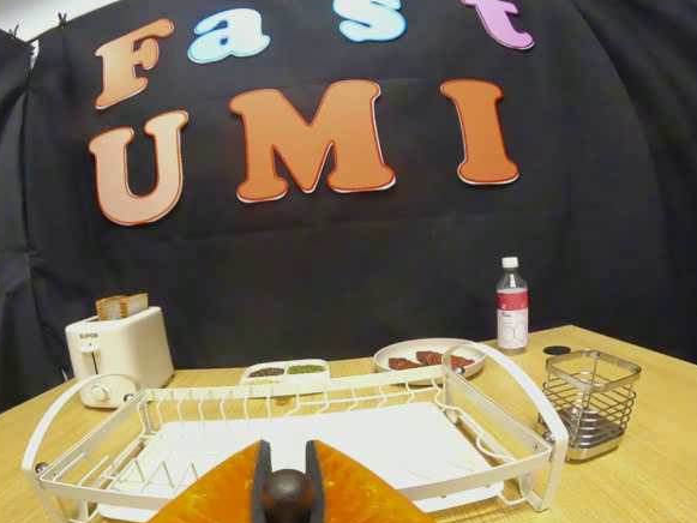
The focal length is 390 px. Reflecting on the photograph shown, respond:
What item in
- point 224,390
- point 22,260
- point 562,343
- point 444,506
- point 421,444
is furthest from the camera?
point 22,260

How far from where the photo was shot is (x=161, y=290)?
32.30 inches

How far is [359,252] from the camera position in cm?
82.6

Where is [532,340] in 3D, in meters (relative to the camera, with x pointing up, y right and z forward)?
(-0.180, 0.396, 0.757)

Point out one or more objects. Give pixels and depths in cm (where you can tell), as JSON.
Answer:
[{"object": "worktop", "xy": [658, 508]}, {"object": "shiny metal wire basket", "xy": [592, 401]}, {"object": "orange plate", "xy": [364, 506], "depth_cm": 8.6}, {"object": "spoon", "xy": [287, 508]}, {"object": "white coated-wire dish rack", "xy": [178, 426]}, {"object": "glossy plastic toaster", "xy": [120, 353], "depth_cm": 50.3}]

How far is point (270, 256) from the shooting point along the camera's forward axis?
823 mm

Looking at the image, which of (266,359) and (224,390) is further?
(266,359)

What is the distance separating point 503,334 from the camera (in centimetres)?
67.0

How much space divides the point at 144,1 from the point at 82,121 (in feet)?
1.710

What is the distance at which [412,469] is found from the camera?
12.45 inches

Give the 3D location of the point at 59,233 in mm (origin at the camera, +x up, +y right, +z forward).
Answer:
(98, -738, 817)

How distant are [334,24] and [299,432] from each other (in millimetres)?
1032

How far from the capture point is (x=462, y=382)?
0.394 metres

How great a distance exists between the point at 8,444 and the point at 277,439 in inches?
15.31

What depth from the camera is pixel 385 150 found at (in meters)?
0.836

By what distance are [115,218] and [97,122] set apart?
326mm

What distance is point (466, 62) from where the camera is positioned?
851 mm

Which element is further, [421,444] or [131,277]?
[131,277]
